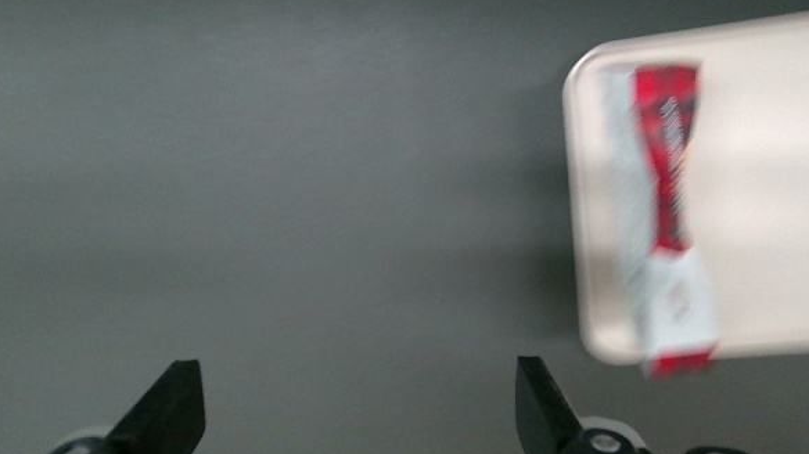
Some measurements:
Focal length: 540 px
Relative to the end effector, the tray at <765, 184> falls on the right.
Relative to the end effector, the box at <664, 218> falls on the right.
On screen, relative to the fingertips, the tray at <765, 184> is higher.
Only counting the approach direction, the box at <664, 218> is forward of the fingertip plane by 192 mm.
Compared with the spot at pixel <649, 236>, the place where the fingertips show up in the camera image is lower.
